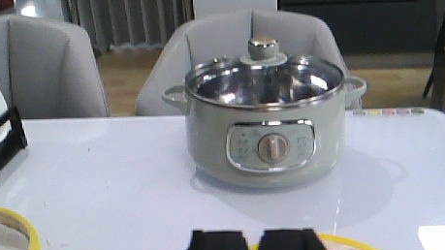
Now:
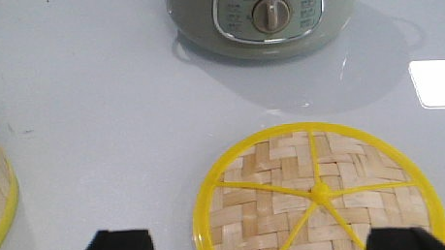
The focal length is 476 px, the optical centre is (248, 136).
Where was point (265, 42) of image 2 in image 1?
[269, 170]
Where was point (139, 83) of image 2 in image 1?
[161, 208]
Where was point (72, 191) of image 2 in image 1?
out of view
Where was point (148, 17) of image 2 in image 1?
[171, 160]
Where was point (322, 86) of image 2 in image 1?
[319, 209]
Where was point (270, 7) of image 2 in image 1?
[272, 142]
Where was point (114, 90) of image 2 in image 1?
[140, 213]
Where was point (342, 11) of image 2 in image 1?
[332, 148]
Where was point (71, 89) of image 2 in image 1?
[103, 213]
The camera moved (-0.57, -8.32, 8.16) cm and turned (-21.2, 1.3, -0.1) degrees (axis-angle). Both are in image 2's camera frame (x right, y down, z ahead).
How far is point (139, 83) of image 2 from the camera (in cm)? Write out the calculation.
Match in image 1: (161, 208)
Lens distortion: small
Without the rotation = (161, 208) rotated by (21.2, -1.3, 0.1) degrees = (148, 29)
Disparity in y = 29 - 83 = -54 px
Pixels from centre = 29 - 136 = -107 px
Depth = (focal length × move down - pixels from centre × move ahead) / disparity = (476 × (-8.32) - (-107) × 8.16) / (-54) = (-3960.32 - (-873.12)) / (-54) = -3087.2 / (-54) = 57.2 cm
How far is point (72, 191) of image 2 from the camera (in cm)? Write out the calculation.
Match in image 1: out of view, so can't triangulate
Depth ≈ 46.2 cm
